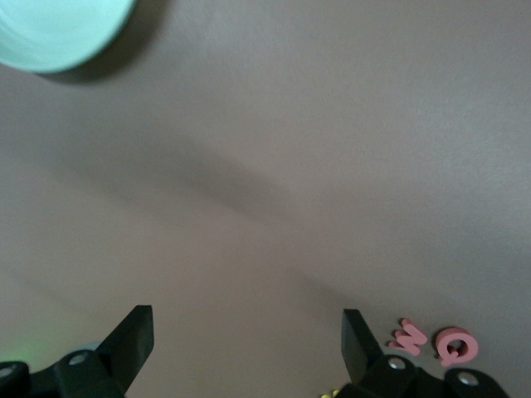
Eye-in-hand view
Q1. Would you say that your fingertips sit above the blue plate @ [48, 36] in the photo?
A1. No.

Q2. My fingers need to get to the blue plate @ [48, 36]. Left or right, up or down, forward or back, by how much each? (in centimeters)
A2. Left by 17.2 cm / up by 19.0 cm / forward by 11.7 cm.

